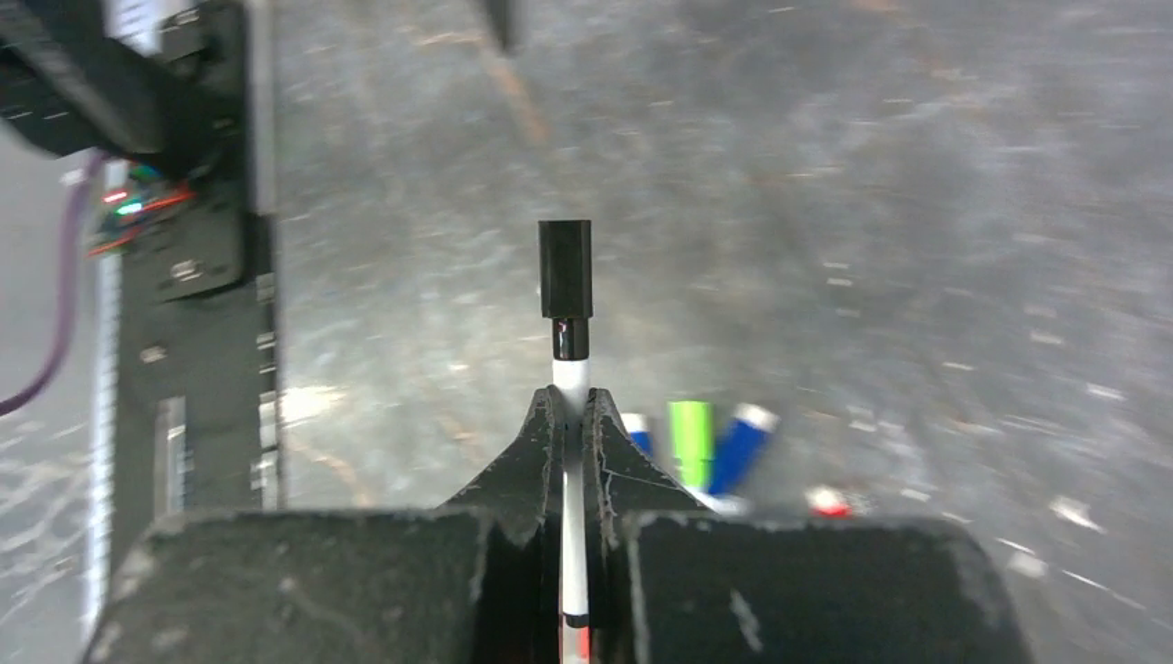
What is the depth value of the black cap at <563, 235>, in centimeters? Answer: 13.8 cm
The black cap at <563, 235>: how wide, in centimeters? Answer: 1.2 cm
